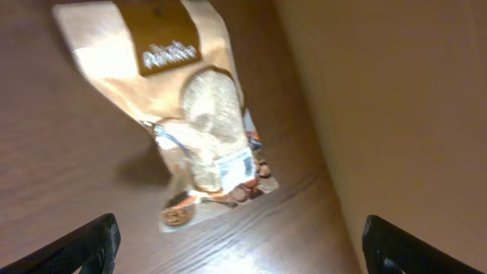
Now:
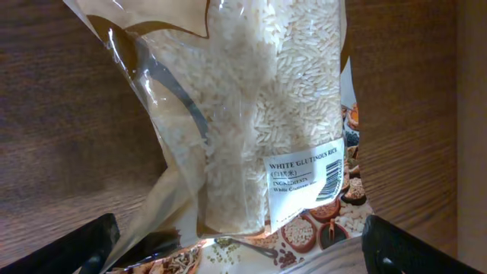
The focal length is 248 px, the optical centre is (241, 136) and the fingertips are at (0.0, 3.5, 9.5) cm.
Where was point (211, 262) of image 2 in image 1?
[200, 208]
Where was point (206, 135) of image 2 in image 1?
[189, 155]
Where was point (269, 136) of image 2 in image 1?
[215, 152]
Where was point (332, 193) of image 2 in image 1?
[251, 173]
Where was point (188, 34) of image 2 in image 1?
[175, 119]
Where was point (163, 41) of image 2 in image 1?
[166, 124]
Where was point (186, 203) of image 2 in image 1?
[186, 182]
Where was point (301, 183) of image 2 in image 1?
[233, 169]
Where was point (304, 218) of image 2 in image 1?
[240, 188]
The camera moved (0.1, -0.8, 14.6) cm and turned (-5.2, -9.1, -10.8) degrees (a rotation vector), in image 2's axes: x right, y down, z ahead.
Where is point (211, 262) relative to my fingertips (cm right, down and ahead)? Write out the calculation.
In image 1: (200, 208)
Lens distortion: small
Corrected for the turn = (200, 208) rotated by (5.2, 9.1, 10.8) degrees = (230, 178)
Disparity in y = 178 - 262 = -84 px
Pixels from centre = 178 - 136 = 42 px
Depth = (focal length * move down - pixels from centre * move ahead) / disparity = (248 * (-0.8) - 42 * 14.6) / (-84) = (-198.4 - 613.2) / (-84) = -811.6 / (-84) = 9.7 cm
Right of the camera = (x - centre x) * depth / focal length = (211 - 241) * 9.7 / 248 = -1.2 cm
Down from the camera = (y - centre y) * depth / focal length = (262 - 136) * 9.7 / 248 = 4.9 cm
From the fingertips = (right, down, depth) - fingertips = (-1.2, 4.9, 9.7) - (0.0, 3.5, 9.5) = (-1.2, 1.4, 0.2) cm
Between the fingers? maybe
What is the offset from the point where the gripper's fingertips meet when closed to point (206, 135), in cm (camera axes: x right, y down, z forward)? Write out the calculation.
In image 1: (189, 155)
Lens distortion: small
Corrected for the turn = (189, 155) rotated by (5.2, 9.1, 10.8) degrees = (228, 126)
Disparity in x = 228 - 206 = 22 px
Pixels from centre = 228 - 241 = -13 px
Depth = (focal length * move right - pixels from centre * move ahead) / disparity = (248 * 0.1 - (-13) * 14.6) / 22 = (24.8 - (-189.8)) / 22 = 214.6 / 22 = 9.8 cm
Right of the camera = (x - centre x) * depth / focal length = (206 - 241) * 9.8 / 248 = -1.4 cm
Down from the camera = (y - centre y) * depth / focal length = (135 - 136) * 9.8 / 248 = 0.0 cm
From the fingertips = (right, down, depth) - fingertips = (-1.4, 0.0, 9.8) - (0.0, 3.5, 9.5) = (-1.4, -3.5, 0.3) cm
Between the fingers? no
